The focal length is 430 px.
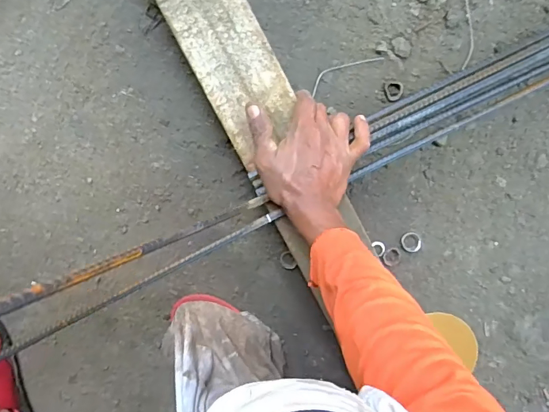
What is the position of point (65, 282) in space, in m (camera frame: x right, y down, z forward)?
(-0.130, 0.048, 0.266)

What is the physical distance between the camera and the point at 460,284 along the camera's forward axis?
1.935ft

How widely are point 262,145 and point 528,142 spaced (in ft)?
1.298

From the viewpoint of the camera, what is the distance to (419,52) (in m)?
0.577

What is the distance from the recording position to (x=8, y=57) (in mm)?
531

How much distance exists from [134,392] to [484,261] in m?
0.520

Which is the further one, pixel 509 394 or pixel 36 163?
pixel 509 394

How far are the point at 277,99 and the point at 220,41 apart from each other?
94 millimetres

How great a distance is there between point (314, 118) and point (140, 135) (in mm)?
231

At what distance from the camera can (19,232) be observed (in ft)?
1.812

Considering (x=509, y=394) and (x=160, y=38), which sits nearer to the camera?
(x=160, y=38)

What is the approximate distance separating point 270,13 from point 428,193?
322mm

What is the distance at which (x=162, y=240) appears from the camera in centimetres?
34.4

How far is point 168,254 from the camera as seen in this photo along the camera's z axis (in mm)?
571

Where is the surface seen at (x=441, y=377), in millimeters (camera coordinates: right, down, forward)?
(113, 117, 288)

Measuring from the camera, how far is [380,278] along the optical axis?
1.254 feet

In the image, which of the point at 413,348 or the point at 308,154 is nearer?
the point at 413,348

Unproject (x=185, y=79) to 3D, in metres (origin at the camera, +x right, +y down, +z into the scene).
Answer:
(-0.115, -0.163, 0.550)

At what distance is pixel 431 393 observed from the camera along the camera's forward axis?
283 mm

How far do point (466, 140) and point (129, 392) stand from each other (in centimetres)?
58.6

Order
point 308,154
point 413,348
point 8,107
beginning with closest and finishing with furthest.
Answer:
point 413,348 → point 308,154 → point 8,107

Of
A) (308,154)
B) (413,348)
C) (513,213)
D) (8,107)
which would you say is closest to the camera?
(413,348)

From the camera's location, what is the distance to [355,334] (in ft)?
1.149
